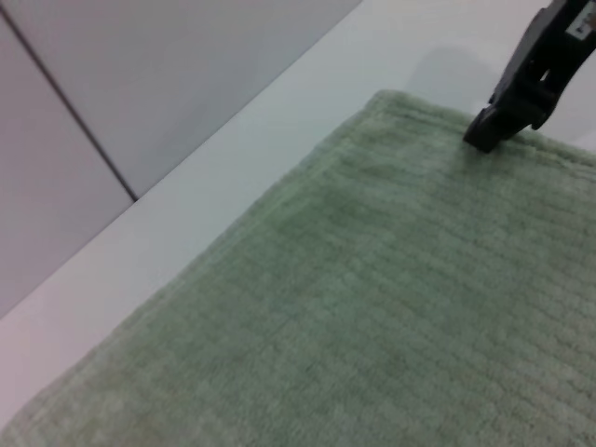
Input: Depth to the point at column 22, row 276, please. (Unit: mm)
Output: About 394mm.
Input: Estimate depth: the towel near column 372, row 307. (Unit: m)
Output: Looks like 0.310m.
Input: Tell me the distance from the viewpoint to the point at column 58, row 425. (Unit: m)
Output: 0.315m or so.
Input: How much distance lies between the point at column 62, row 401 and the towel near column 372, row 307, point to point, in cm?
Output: About 18.3cm.
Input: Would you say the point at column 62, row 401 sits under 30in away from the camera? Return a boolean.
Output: True
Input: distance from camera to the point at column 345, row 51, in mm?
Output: Estimated at 486mm.
